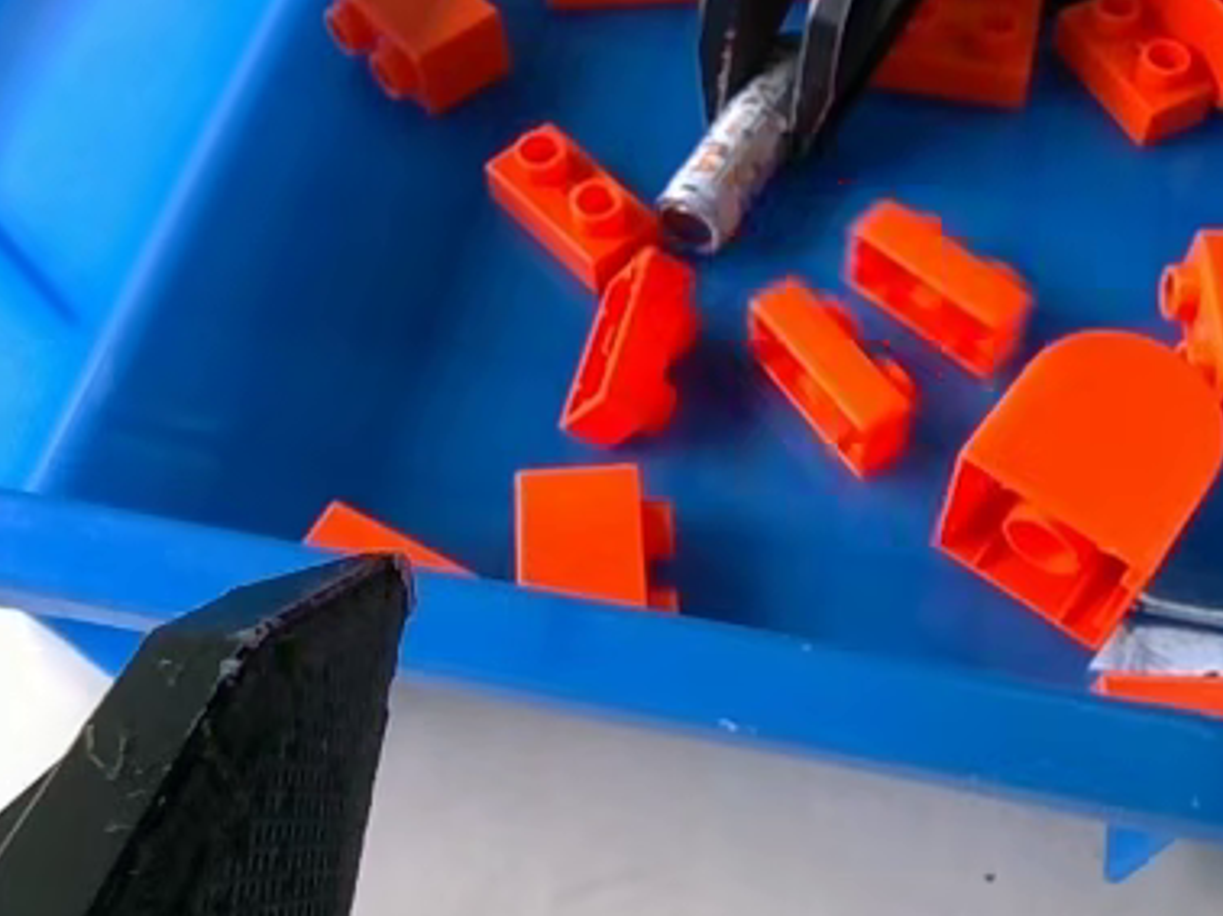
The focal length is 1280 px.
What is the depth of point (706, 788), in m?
0.185
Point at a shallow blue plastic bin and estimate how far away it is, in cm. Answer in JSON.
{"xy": [98, 286], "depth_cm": 20.8}
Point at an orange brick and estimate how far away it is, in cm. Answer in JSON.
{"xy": [428, 33], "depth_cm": 22.5}
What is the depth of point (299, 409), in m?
0.205
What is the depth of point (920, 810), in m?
0.183
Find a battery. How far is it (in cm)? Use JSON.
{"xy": [739, 156], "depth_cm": 21.6}
